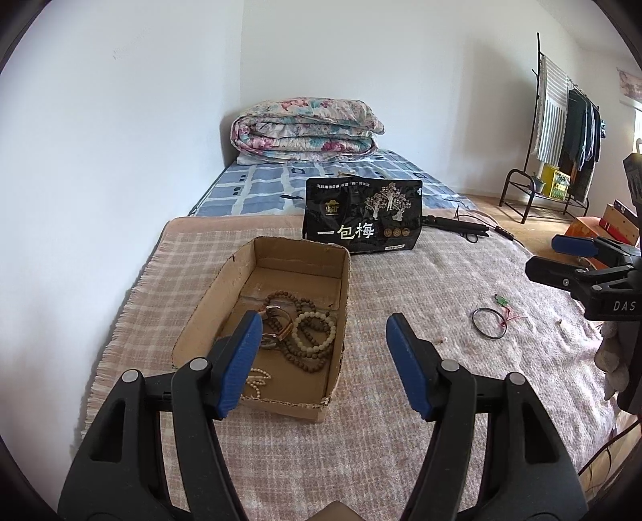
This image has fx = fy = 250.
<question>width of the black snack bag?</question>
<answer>14.3 centimeters.</answer>
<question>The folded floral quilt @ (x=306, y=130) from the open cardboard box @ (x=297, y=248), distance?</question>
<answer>88.3 centimeters.</answer>
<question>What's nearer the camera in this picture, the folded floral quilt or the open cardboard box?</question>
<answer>The open cardboard box.</answer>
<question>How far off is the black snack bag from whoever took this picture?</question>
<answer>45.9 centimeters.</answer>
